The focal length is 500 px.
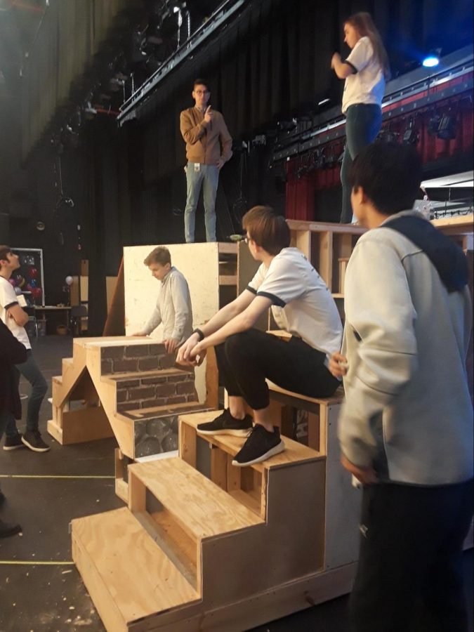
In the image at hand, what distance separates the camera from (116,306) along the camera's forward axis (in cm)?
502

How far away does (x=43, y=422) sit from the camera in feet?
15.5

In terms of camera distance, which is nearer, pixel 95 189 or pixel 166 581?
pixel 166 581

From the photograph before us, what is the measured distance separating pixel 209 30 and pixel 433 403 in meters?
5.96

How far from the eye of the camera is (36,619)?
196cm

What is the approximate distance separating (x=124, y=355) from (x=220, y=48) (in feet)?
14.4

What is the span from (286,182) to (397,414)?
29.4 feet

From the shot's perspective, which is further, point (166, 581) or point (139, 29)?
point (139, 29)

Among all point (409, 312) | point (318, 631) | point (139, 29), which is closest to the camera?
point (409, 312)

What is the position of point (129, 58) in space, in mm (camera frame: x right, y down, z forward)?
(-1178, -2821, 5473)

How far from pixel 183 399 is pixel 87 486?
0.83 m

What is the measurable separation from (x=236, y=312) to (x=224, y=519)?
0.92 m

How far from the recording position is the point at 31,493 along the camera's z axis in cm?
312

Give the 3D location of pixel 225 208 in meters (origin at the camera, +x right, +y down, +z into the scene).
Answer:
(-0.20, -1.81, 8.42)

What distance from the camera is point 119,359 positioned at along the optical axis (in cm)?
326

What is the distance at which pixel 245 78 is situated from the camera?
5.75 meters

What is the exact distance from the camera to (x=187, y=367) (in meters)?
3.83

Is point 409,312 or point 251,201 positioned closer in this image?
point 409,312

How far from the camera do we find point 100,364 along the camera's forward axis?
3.22 metres

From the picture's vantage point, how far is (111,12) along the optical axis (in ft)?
14.6

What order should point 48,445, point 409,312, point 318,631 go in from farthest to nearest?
point 48,445 > point 318,631 > point 409,312

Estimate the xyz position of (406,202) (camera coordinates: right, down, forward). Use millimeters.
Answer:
(364, -243, 1069)

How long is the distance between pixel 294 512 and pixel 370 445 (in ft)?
3.27
